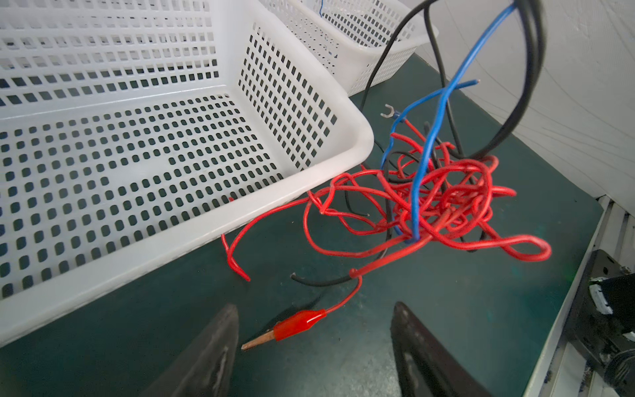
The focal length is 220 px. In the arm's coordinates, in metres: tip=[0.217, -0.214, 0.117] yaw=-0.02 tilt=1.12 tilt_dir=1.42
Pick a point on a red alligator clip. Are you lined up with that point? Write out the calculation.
Red alligator clip: pixel (299, 325)
Spot straight below the gripper: (276, 343)
Error right in the image: about 0.017 m
Error up in the image: about 0.011 m
Image right, in the arm's axes = (cos(yaw), sin(yaw)) = (cos(-0.02), sin(-0.02)) = (1.000, -0.020)
Image up, in the arm's axes = (-sin(yaw), cos(yaw)) = (0.020, 1.000)
Move = error right * image right + error up * image up = 0.017 * (1.000, -0.020) + 0.011 * (0.020, 1.000) = (0.017, 0.011) m
New position = tip + move = (0.217, -0.214) + (0.017, 0.011) = (0.234, -0.203) m
Length of the move = sqrt(0.017^2 + 0.011^2) = 0.02025 m
Lined up (within 0.02 m)? 0.02025 >= 0.02, so no
